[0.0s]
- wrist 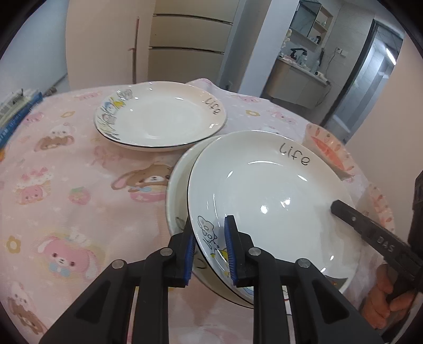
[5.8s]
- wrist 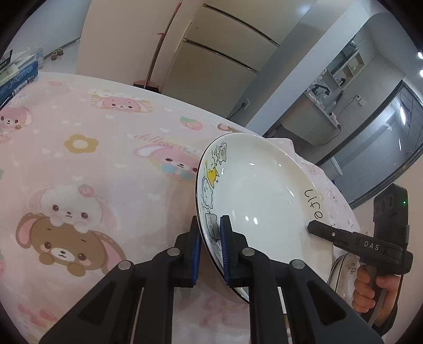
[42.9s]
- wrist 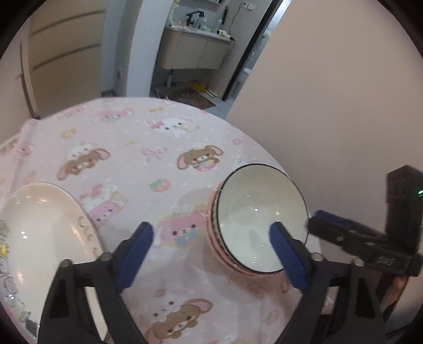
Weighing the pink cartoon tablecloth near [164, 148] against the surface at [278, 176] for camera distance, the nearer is the surface at [278, 176].
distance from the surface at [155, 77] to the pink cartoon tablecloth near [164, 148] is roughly 1.827 metres
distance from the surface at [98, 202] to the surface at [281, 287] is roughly 0.299 metres
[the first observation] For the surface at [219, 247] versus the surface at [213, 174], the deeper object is the surface at [213, 174].
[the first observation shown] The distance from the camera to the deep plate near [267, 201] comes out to 0.170 metres.
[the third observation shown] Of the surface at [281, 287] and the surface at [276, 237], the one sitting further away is the surface at [281, 287].
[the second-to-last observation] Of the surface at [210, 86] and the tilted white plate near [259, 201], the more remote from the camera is the surface at [210, 86].
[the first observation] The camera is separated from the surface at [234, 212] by 0.150 metres.
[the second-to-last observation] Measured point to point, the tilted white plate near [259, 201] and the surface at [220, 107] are 1.053 metres apart.
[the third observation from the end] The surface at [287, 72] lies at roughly 1.130 metres from the camera.
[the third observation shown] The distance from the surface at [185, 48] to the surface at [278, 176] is 1.484 metres.
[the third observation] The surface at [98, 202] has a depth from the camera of 0.179 metres.
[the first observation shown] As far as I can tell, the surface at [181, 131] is 0.226 metres from the camera.
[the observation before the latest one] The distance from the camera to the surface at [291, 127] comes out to 1.422 metres.
